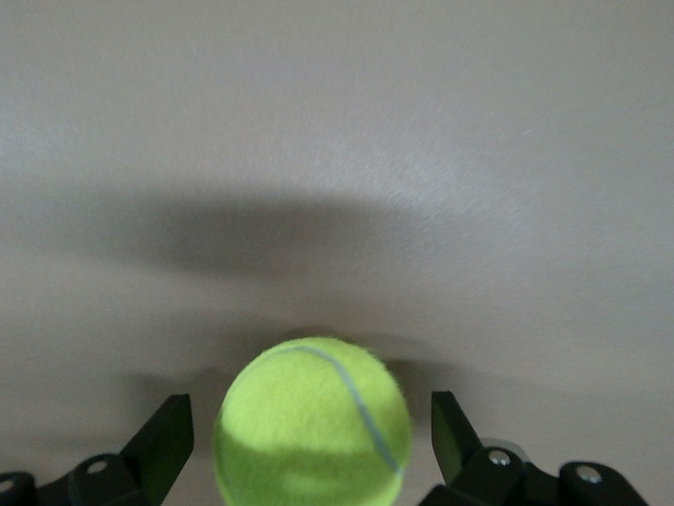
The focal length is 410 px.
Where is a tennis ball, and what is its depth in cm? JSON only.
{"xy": [314, 431], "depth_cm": 12.9}
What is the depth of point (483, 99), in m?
0.16
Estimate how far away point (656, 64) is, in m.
0.16
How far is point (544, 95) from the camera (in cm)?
16.2
